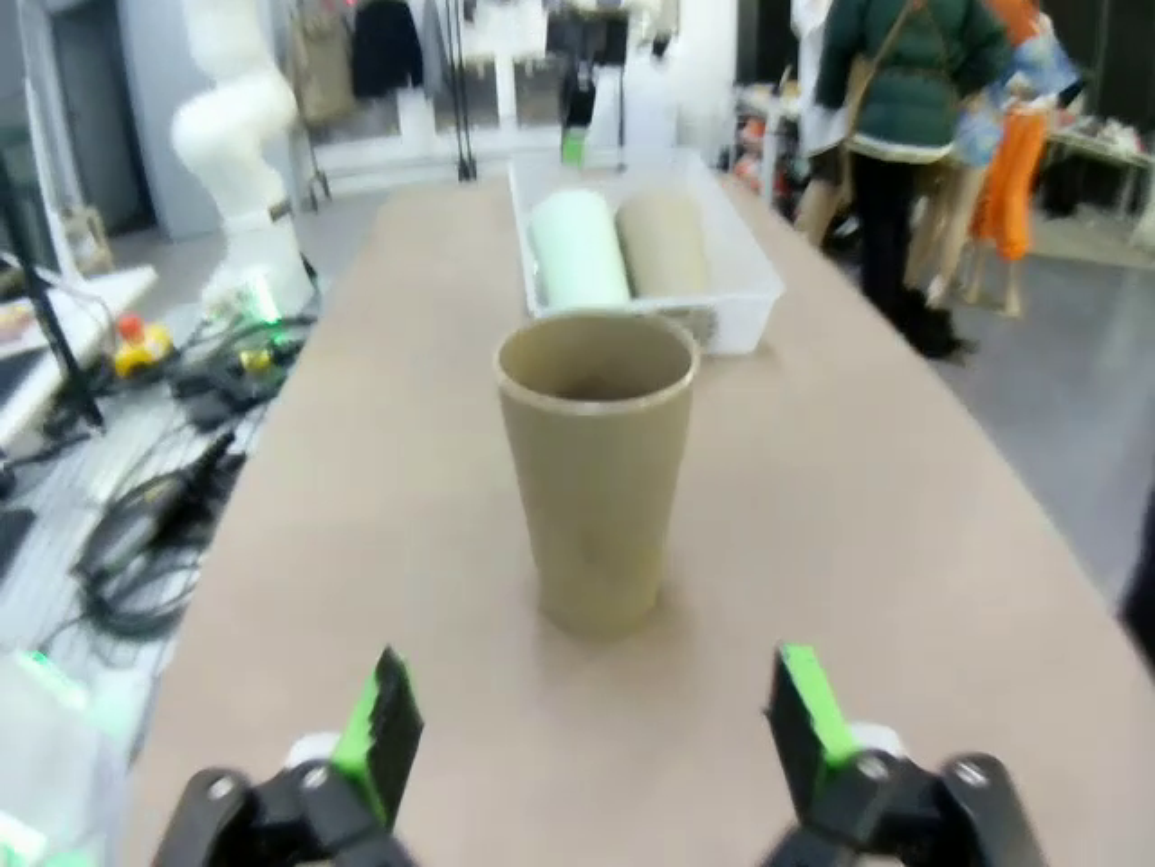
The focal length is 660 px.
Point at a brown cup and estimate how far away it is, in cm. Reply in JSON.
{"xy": [591, 383], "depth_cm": 31.8}
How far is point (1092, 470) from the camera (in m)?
1.704
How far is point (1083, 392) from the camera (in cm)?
205.9
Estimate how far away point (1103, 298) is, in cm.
277.6
